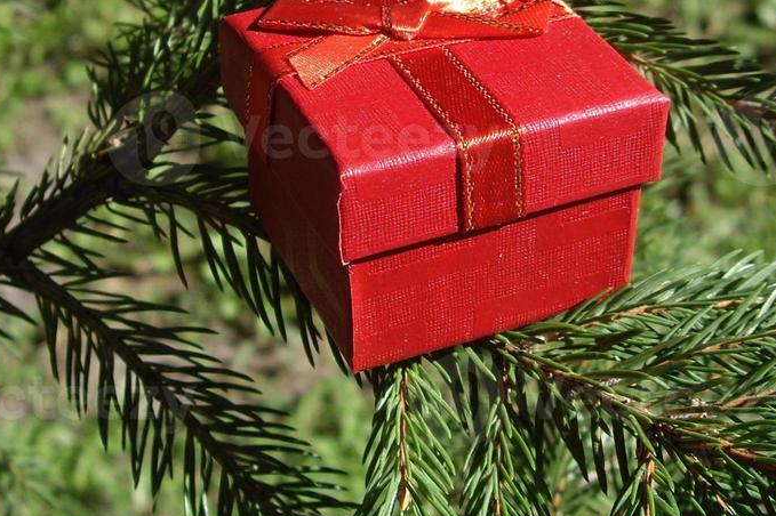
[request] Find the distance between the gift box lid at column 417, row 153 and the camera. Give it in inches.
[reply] around 8.5in
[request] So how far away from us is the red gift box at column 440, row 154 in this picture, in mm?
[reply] around 216mm
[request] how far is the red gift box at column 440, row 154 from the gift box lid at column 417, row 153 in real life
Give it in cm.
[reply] around 0.3cm
